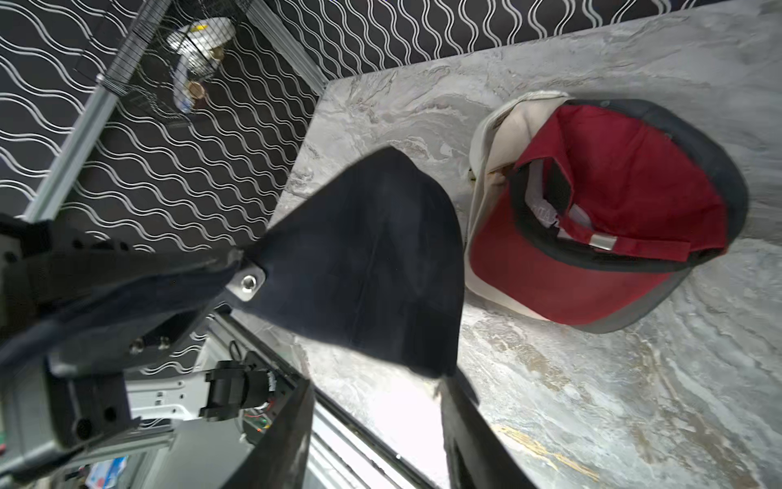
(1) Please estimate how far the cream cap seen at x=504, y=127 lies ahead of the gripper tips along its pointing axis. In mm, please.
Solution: 309 mm more.
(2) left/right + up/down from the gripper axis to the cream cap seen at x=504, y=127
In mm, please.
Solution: Move the gripper 157 mm right and 51 mm up.
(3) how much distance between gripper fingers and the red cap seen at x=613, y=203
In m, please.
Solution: approx 0.360 m
